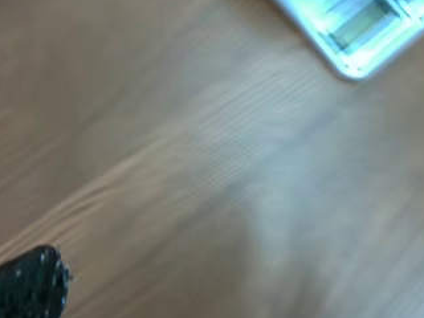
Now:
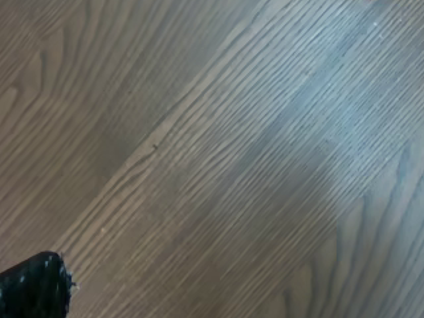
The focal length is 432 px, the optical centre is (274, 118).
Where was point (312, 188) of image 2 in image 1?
[259, 255]
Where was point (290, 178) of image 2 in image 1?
[241, 240]
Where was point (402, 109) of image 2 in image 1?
[358, 195]
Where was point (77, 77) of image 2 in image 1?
[51, 95]
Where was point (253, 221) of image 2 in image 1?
[195, 277]
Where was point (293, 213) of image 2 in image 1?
[236, 276]
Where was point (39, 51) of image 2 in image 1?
[18, 60]
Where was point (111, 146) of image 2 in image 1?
[68, 171]
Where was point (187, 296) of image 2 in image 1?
out of view
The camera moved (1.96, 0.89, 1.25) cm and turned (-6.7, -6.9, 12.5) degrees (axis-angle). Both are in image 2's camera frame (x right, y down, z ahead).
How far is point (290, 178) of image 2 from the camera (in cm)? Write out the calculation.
In image 1: (241, 240)
Lens distortion: small
Corrected for the turn = (241, 240) rotated by (6.7, 6.9, -12.5) degrees = (314, 186)
Disparity in x = 314 - 290 = 24 px
Pixels from centre = 314 - 274 = 40 px
Depth = (focal length × move right - pixels from centre × move ahead) / disparity = (432 × 1.96 - 40 × 1.25) / 24 = (846.72 - 50) / 24 = 796.72 / 24 = 33.2 cm
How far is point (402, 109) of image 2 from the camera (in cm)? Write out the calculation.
In image 1: (358, 195)
Lens distortion: small
Corrected for the turn = (358, 195) rotated by (6.7, 6.9, -12.5) degrees = (422, 120)
Disparity in x = 422 - 402 = 20 px
Pixels from centre = 422 - 274 = 148 px
Depth = (focal length × move right - pixels from centre × move ahead) / disparity = (432 × 1.96 - 148 × 1.25) / 20 = (846.72 - 185) / 20 = 661.72 / 20 = 33.1 cm
